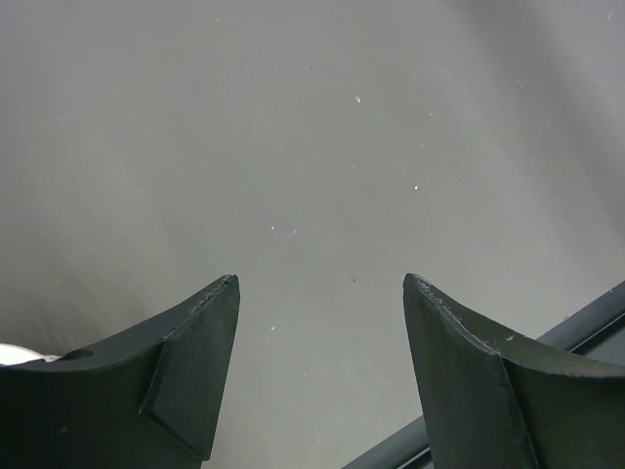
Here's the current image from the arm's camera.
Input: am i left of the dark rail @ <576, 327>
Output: Yep
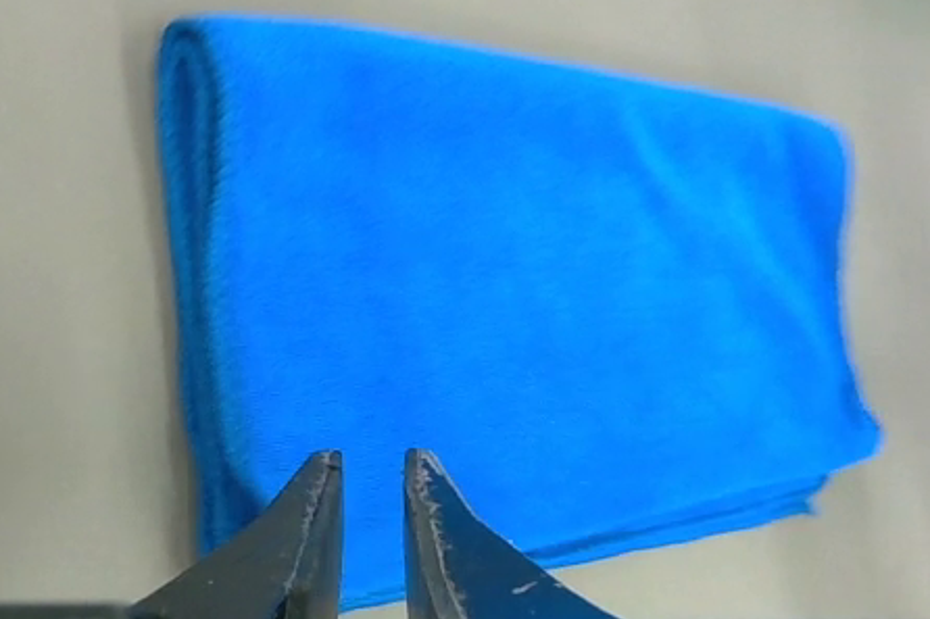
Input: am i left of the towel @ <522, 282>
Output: Yep
